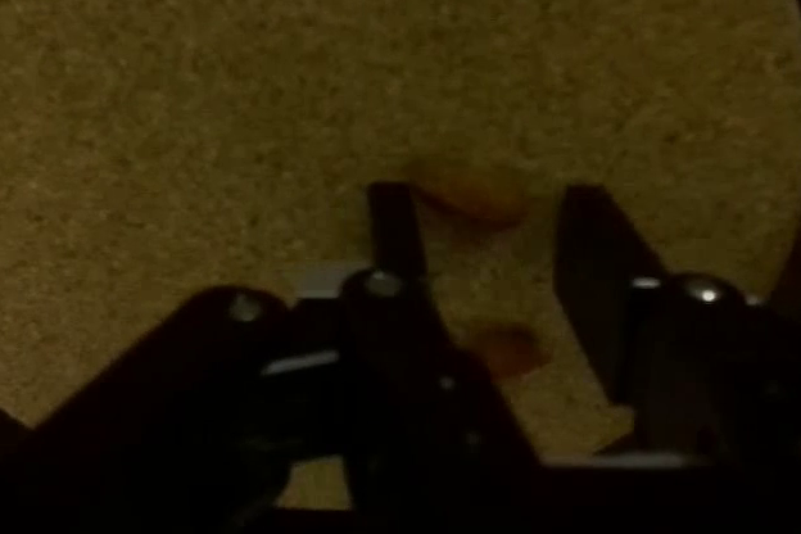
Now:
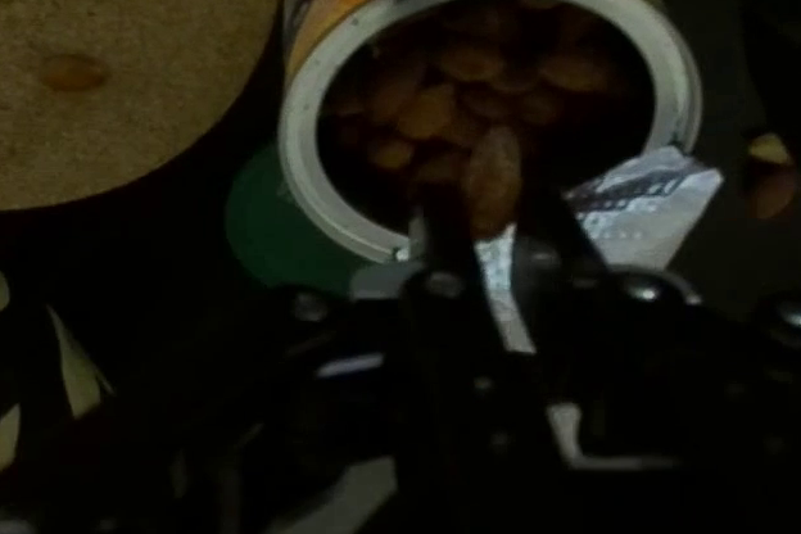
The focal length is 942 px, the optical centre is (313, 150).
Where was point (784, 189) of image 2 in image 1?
out of view
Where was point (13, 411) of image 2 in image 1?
out of view
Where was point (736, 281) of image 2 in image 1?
out of view
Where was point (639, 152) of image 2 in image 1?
out of view
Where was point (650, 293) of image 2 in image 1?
on the gripper
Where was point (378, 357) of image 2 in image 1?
on the gripper
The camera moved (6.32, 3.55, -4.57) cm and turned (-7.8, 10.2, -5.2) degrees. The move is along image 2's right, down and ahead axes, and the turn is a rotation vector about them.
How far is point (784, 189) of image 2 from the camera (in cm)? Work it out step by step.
In image 1: out of view, so can't triangulate
Depth by eye: about 29.0 cm
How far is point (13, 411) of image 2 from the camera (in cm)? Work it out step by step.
In image 1: out of view, so can't triangulate
Depth by eye: about 23.0 cm
